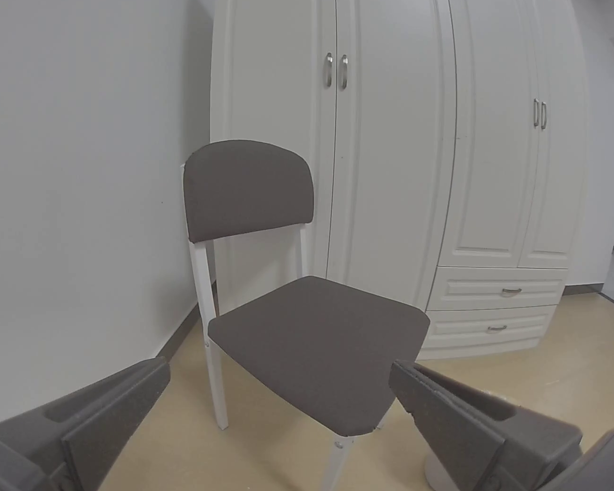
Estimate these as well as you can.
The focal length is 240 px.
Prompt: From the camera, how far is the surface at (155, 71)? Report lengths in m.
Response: 0.631

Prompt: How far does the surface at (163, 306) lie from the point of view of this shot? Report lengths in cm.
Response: 82.8

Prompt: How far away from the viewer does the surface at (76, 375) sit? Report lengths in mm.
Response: 391

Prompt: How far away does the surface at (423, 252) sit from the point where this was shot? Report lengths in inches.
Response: 32.3

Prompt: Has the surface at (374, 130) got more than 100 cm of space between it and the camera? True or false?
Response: False.

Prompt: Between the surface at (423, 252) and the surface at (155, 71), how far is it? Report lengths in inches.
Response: 44.3

